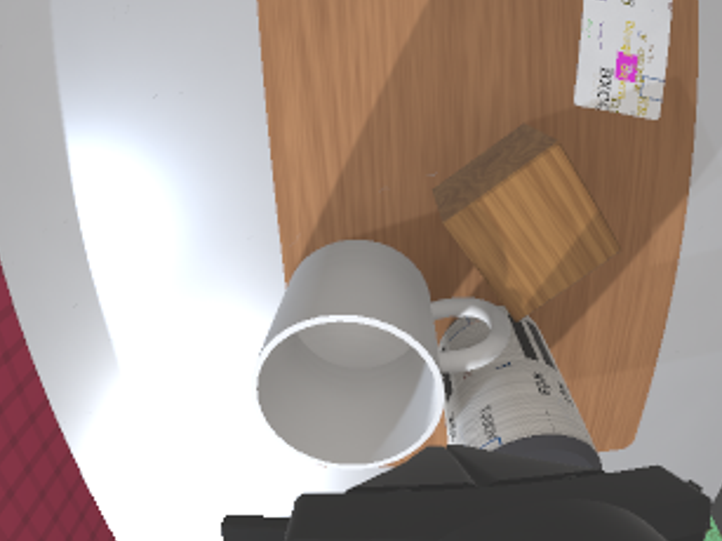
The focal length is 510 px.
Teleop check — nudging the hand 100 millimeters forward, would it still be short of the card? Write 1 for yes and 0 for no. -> 0
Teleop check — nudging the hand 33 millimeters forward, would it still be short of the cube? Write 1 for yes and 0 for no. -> 1
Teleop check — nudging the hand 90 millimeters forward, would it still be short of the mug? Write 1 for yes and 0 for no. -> 1
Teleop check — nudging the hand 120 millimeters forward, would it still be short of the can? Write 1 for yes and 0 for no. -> 0
